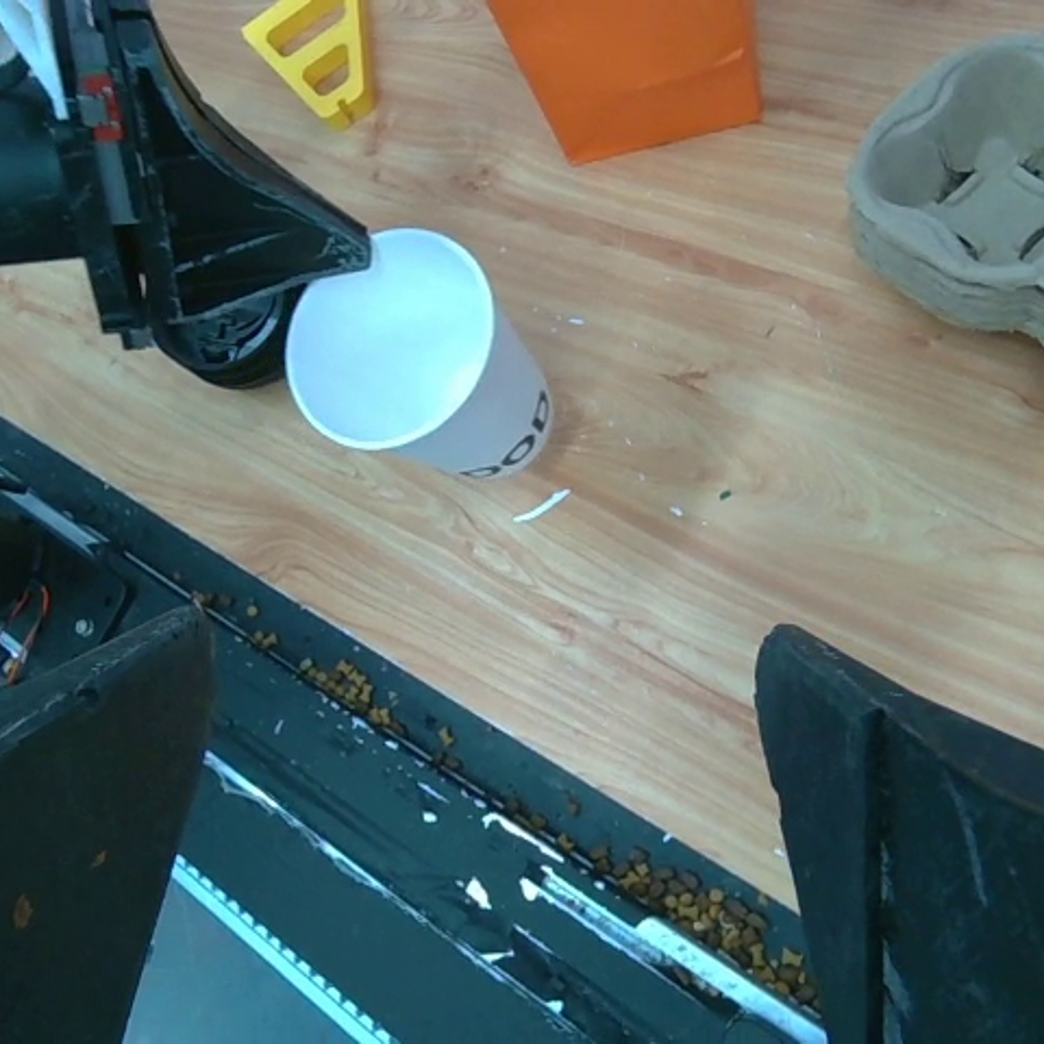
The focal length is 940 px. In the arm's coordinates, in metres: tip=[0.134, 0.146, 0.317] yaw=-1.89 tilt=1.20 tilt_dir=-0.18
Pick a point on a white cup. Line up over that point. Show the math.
White cup: at (416, 381)
Spot straight below the gripper: (747, 741)
Gap right in the picture ≈ -0.108 m
Gap up in the picture ≈ 0.143 m
Picture right, in the arm's axes = (cos(yaw), sin(yaw)) = (cos(-1.89), sin(-1.89)) = (-0.314, -0.949)
Picture up, in the arm's axes = (-sin(yaw), cos(yaw)) = (0.949, -0.314)
Move = gap right · picture right + gap up · picture up = -0.108 · (-0.314, -0.949) + 0.143 · (0.949, -0.314) = (0.170, 0.058) m
Goal = tip + move = (0.134, 0.146) + (0.170, 0.058) = (0.304, 0.204) m
Length of the move = √(0.170² + 0.058²) = 0.180 m
Lined up before moving (within 0.02 m)? 0.180 ≥ 0.02, so no
